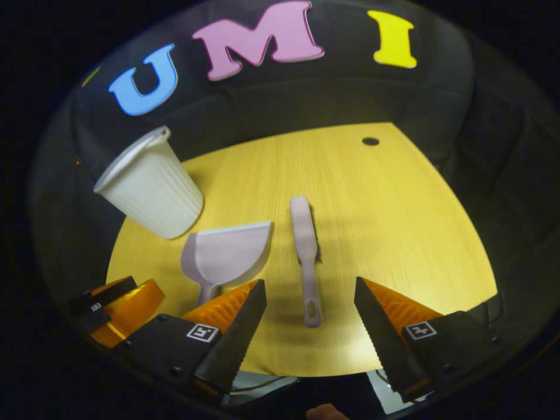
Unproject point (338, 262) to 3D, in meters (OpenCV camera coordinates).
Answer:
(0.091, 0.096, 0.276)

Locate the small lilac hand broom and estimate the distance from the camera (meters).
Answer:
[305, 248], 0.270 meters

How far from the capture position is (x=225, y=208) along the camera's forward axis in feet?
1.45

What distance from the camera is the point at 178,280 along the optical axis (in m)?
0.33

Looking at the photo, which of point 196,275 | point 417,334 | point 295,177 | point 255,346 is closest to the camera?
point 417,334

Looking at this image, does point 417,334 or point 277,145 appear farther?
point 277,145

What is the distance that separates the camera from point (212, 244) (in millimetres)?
368

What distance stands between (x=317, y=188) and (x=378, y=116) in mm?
378

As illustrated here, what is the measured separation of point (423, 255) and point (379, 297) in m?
0.21

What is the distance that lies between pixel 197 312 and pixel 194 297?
0.27m

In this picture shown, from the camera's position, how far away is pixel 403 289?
210mm

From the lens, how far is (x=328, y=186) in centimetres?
39.4

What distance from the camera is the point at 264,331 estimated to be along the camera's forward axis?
23.0cm

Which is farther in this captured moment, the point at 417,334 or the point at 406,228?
the point at 406,228

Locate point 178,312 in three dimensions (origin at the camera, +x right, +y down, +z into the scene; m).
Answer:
(-0.217, 0.232, 0.283)

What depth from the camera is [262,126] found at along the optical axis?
0.56 m

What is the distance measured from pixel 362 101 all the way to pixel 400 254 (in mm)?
498

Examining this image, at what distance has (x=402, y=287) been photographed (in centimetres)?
21.3
